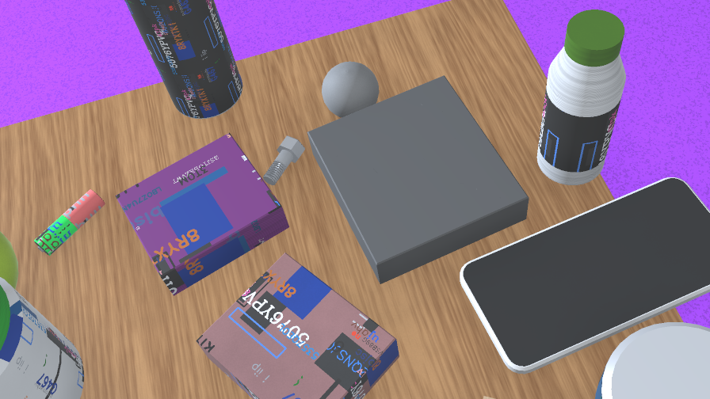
[request] Give an estimate of the distance between the spot at pixel 470,301 and the phone at 592,275. Tell me briefly.
[reply] Roughly 7.3 cm.
[request] I'd like the distance from the camera to the box at 298,340. Tell me briefly.
[reply] Somewhere near 44.4 cm.
[request] Tell me how far it is between the battery at 69,222 and the spot at pixel 414,135. Tell me briefly.
[reply] 23.6 cm
[request] What is the Euclidean distance between the ball at 349,89 and the spot at pixel 621,92? Tell me briefly.
[reply] Somewhere around 17.6 cm.
[request] Estimate how far from the lens the battery at 69,222 is. Answer in a sentence.
[reply] The camera is 52.5 cm from the battery at 69,222.
[request] distance camera the phone at 592,275
Tell me briefly.
[reply] Roughly 46.7 cm from the viewpoint.
[request] For the log: distance between the spot at pixel 258,188 and the box at 298,340? Tell me briefly.
[reply] Roughly 10.9 cm in a straight line.
